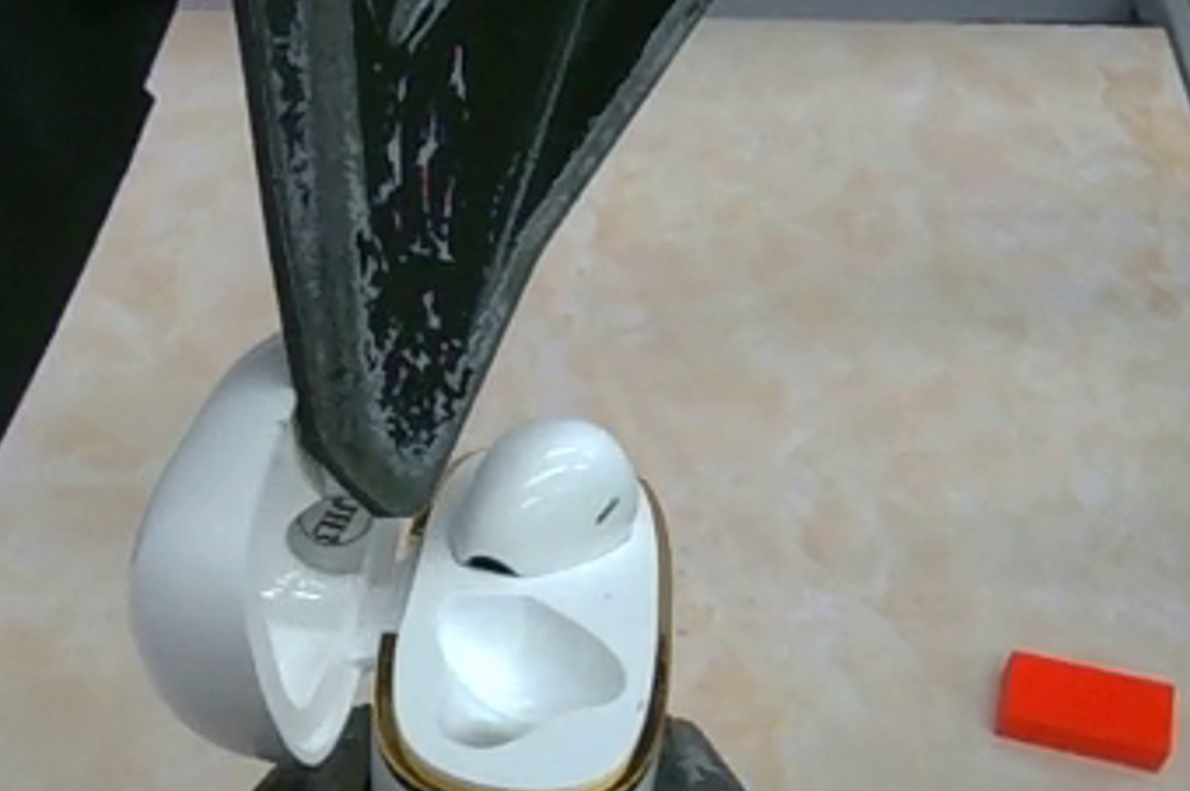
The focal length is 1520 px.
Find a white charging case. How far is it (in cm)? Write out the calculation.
Pixel: (309, 607)
Endpoints: (132, 576), (650, 781)
Apparent size = sqrt((650 - 132)^2 + (781 - 576)^2) = 557 px
Actual size: about 4.2 cm
Depth = focal length * actual size / apparent size = 1520 * 4.2 / 557 = 11.5 cm
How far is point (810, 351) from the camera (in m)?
0.582
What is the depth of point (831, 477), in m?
0.543
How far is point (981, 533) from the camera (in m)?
0.525
